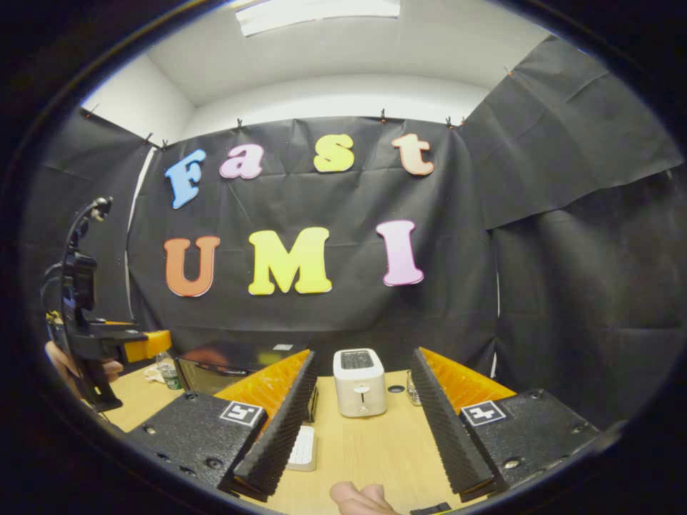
- Would the spot at pixel (295, 196) be farther from the viewpoint than the spot at pixel (469, 350)? Return a boolean.
- true
- Camera distance of the spot at pixel (396, 121)? (in cm) Roughly is fine.
- 110 cm
- Depth reading at the spot at pixel (255, 124)? (in cm) Roughly is fine.
- 108 cm
- Is the spot at pixel (318, 169) farther from the camera than the spot at pixel (527, 349), or is it the other way around?
- the spot at pixel (318, 169)
- Estimate the distance between the camera and the spot at pixel (532, 142). (in cm) Roughly is fine.
- 53 cm
